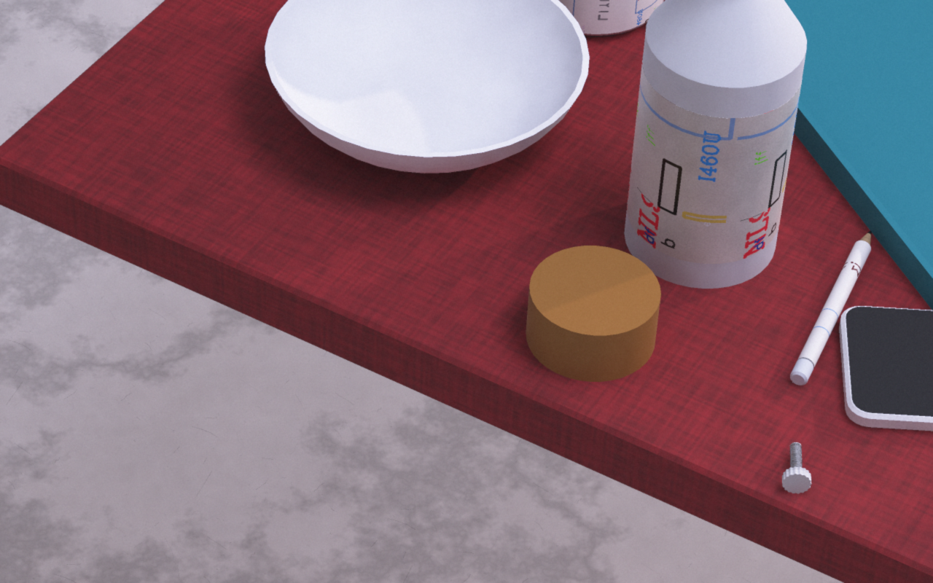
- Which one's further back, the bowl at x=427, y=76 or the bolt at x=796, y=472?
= bowl
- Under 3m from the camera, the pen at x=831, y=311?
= Yes
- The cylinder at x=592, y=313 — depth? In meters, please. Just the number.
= 1.20
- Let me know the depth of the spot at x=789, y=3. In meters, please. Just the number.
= 1.40
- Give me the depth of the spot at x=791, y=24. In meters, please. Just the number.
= 1.19
